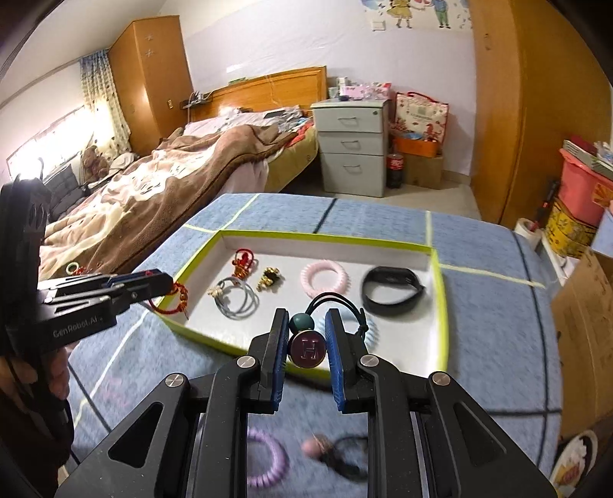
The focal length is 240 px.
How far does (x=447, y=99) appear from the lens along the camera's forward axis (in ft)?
3.564

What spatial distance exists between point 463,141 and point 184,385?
183.8 centimetres

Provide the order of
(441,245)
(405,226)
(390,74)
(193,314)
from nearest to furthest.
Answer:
(193,314) → (441,245) → (405,226) → (390,74)

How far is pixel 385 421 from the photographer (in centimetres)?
4.9

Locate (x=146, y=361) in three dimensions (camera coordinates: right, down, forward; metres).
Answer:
(-0.178, 0.117, 0.202)

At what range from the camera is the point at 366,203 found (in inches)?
14.37

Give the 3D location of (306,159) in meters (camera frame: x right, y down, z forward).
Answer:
(0.009, -0.543, 1.226)

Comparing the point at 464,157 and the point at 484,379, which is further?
the point at 464,157

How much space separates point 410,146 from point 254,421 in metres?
1.548

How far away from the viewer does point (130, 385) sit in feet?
0.584

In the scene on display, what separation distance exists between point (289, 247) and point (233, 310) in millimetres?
103

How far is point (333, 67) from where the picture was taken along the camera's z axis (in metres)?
1.274

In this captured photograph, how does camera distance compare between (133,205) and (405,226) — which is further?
(133,205)

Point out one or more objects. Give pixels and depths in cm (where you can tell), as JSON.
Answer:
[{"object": "black band", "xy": [392, 290]}, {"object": "bed", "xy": [161, 184], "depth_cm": 86.2}, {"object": "pink bead", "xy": [337, 453], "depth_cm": 12.3}, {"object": "purple coil tie", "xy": [267, 463]}, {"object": "red bracelet", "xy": [174, 299]}, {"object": "pink coil", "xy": [325, 277], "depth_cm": 26.3}]

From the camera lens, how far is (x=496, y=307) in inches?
7.52

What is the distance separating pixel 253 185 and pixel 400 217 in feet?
2.148

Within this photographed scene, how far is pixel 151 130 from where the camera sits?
5.483 feet

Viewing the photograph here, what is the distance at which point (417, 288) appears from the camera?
0.215 meters
